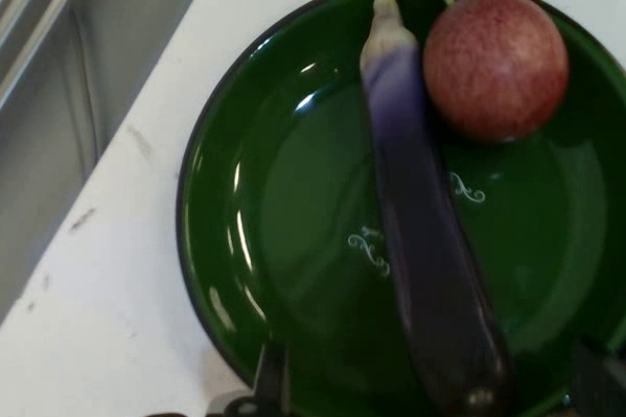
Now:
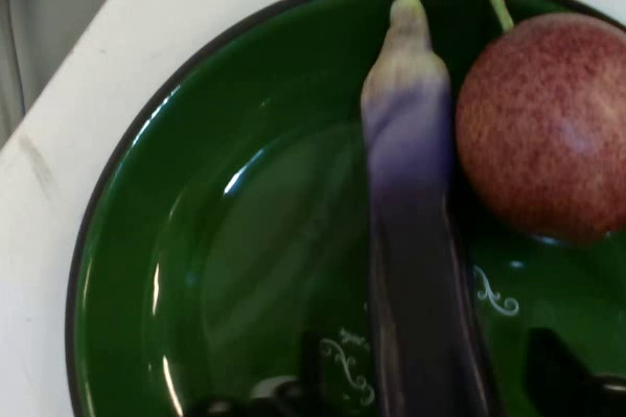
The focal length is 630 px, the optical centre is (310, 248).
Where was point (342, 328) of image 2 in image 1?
[363, 226]
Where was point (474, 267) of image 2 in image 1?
[450, 172]
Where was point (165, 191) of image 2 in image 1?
[232, 145]
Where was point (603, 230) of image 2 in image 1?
[524, 123]
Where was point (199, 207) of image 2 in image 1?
[255, 155]
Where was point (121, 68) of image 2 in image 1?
[192, 70]
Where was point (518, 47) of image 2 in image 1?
[454, 13]
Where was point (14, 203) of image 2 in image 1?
[127, 171]
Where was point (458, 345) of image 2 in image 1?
[438, 212]
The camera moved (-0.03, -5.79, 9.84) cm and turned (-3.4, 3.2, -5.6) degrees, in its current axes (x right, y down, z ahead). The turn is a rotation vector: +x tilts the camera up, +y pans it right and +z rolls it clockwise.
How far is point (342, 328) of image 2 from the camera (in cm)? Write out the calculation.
In image 1: (363, 226)
Lens distortion: small
With the camera's turn undone = (363, 226) rotated by (3.4, -3.2, 5.6) degrees = (332, 192)
Shift in y = 192 − 328 = -136 px
Pixels from centre = 192 − 248 = -56 px
Depth = (focal length × move down − pixels from centre × move ahead) ÷ shift = (630 × (-5.79) − (-56) × 9.84) ÷ (-136) = (-3647.7 − (-551.04)) ÷ (-136) = -3096.66 ÷ (-136) = 22.8 cm
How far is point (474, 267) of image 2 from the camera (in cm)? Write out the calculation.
In image 1: (450, 172)
Lens distortion: small
With the camera's turn undone = (450, 172) rotated by (3.4, -3.2, 5.6) degrees = (423, 147)
Shift in y = 147 − 267 = -120 px
Pixels from centre = 147 − 248 = -101 px
Depth = (focal length × move down − pixels from centre × move ahead) ÷ shift = (630 × (-5.79) − (-101) × 9.84) ÷ (-120) = (-3647.7 − (-993.84)) ÷ (-120) = -2653.86 ÷ (-120) = 22.1 cm
